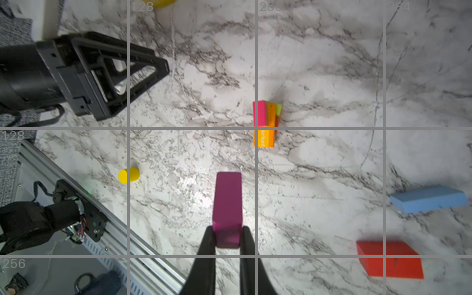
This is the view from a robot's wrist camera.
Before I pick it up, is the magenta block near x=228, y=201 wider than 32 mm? Nope
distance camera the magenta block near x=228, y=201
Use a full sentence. Relative to the camera, the magenta block near x=228, y=201 sits at a depth of 86 mm.
